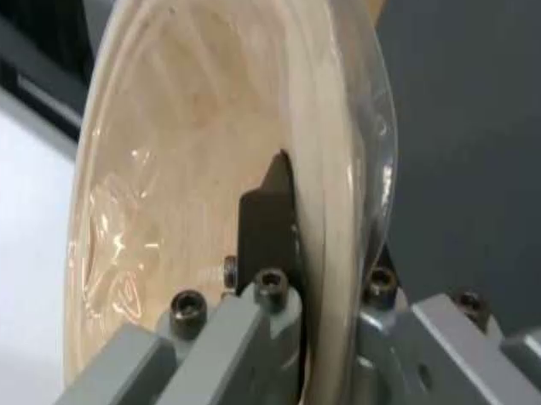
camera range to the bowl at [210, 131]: 17.9 cm
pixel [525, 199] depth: 20.6 cm
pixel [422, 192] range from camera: 27.6 cm
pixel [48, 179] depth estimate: 58.9 cm
